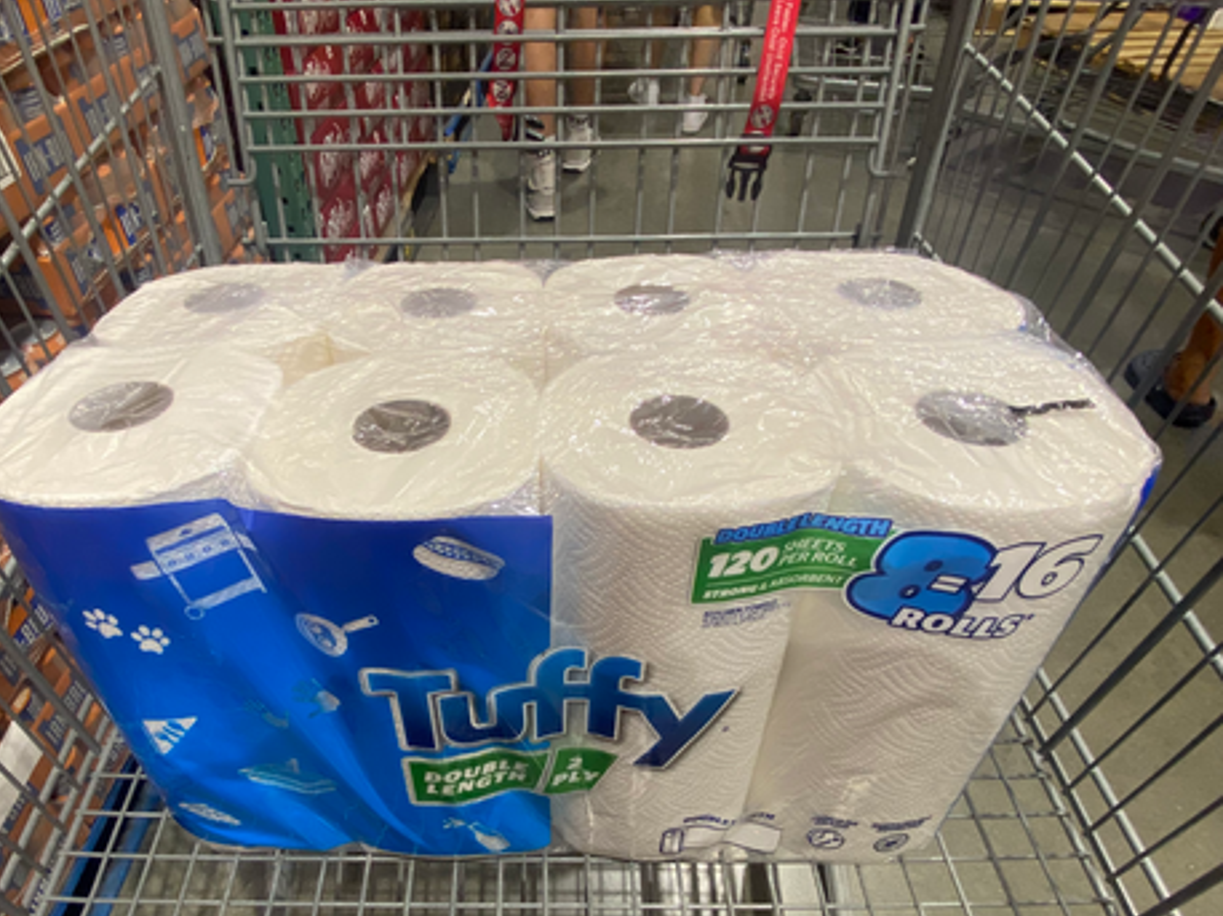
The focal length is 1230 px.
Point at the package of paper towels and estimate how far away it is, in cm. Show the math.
Pixel: (295, 586)
Opposite edges: (22, 388), (546, 773)
Size in pixels = sqrt((546 - 22)^2 + (773 - 388)^2) = 650 px
Physical size: about 30.0 cm
Depth = focal length * physical size / size in pixels = 1230 * 30.0 / 650 = 56.8 cm
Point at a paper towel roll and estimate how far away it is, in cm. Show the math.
Pixel: (941, 599)
Opposite edges: (818, 855), (1053, 348)
Size in pixels = sqrt((1053 - 818)^2 + (855 - 348)^2) = 559 px
Physical size: about 25.1 cm
Depth = focal length * physical size / size in pixels = 1230 * 25.1 / 559 = 55.2 cm
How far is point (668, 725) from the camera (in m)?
0.59
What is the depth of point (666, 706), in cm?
58.1
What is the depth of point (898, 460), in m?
0.53
